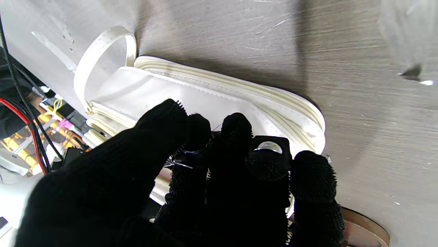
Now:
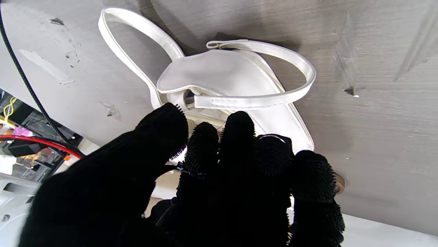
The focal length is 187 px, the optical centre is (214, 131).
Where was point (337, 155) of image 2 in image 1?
[379, 196]
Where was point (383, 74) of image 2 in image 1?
out of view
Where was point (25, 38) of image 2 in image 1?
[31, 17]
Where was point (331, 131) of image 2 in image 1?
[370, 155]
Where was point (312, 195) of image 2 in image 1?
on the gripper
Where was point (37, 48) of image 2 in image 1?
[42, 29]
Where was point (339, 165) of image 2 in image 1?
[382, 212]
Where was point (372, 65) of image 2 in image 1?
out of view
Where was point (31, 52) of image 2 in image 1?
[41, 34]
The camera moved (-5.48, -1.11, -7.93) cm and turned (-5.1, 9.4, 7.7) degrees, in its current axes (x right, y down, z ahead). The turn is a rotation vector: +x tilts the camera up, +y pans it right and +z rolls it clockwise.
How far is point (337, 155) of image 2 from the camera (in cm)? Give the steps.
Same point in image 1: (379, 196)
Lens distortion: small
With the camera's turn undone = (379, 196) rotated by (5.1, -9.4, -7.7) degrees = (333, 154)
Parallax in x = 333 - 337 = -4 px, too small to triangulate
Estimated depth ~ 29.7 cm
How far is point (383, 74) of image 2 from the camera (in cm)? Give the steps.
Same point in image 1: out of view, so can't triangulate
Estimated depth ~ 16.3 cm
